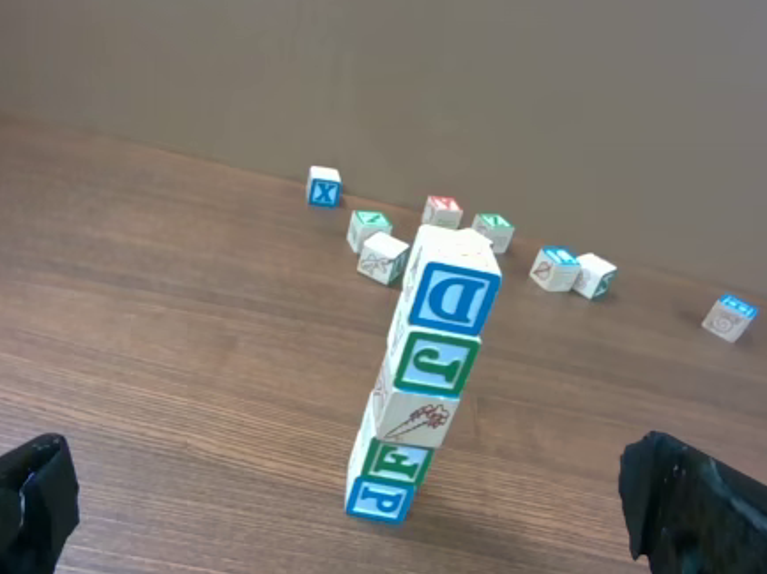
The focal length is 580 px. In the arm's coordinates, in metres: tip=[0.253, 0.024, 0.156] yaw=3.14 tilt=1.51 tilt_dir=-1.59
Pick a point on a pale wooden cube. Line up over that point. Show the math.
Pale wooden cube: pixel (382, 260)
Spot straight below the gripper: below the picture
Error right in the picture ~ 0.054 m
Error up in the picture ~ 0.344 m
Picture right, in the arm's axes = (cos(yaw), sin(yaw)) = (cos(3.14), sin(3.14)) = (-1.000, 0.002)
Picture up, in the arm's axes = (-sin(yaw), cos(yaw)) = (-0.002, -1.000)
Move = error right * picture right + error up * picture up = 0.054 * (-1.000, 0.002) + 0.344 * (-0.002, -1.000) = (-0.055, -0.344) m
Goal = tip + move = (0.253, 0.024) + (-0.055, -0.344) = (0.198, -0.320) m
Distance to move = sqrt((-0.055)**2 + (-0.344)**2) = 0.348 m
Lined up before moving (within 0.02 m)? 0.348 >= 0.02, so no
